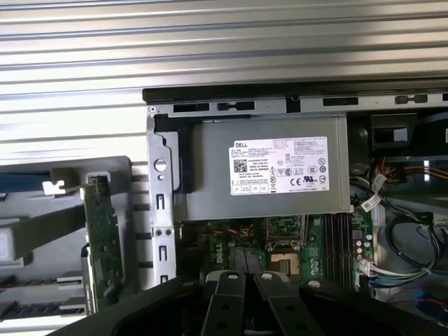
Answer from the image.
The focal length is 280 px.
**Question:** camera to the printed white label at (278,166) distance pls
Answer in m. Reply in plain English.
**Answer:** Measured from the camera, the printed white label at (278,166) is 0.216 m away.

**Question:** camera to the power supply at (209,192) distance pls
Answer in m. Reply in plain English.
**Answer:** Measured from the camera, the power supply at (209,192) is 0.216 m away.

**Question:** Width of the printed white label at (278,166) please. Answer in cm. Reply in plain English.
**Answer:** The span of the printed white label at (278,166) from edge to edge is 4.2 cm.

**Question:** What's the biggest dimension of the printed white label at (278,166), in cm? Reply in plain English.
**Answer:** Measured end to end, the printed white label at (278,166) is approximately 7.7 cm.

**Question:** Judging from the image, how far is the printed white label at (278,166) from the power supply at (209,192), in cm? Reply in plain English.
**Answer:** Between the printed white label at (278,166) and the power supply at (209,192), the distance is 5.7 cm.

